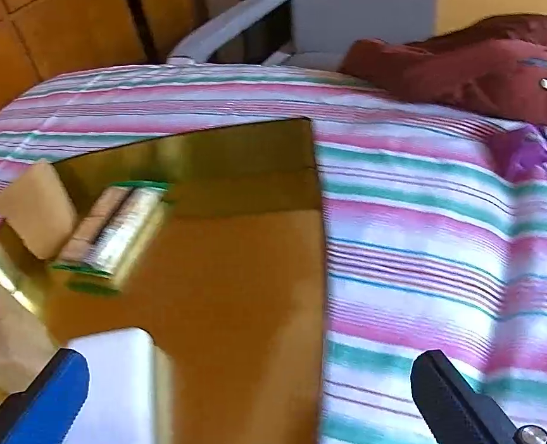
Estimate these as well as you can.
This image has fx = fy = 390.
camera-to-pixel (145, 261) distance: 29.4 centimeters.
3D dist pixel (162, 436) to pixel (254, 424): 5.5 centimeters.
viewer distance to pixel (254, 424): 19.6 centimeters.
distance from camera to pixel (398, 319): 22.6 centimeters.
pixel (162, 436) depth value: 19.4 centimeters.
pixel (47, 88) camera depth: 64.5 centimeters.
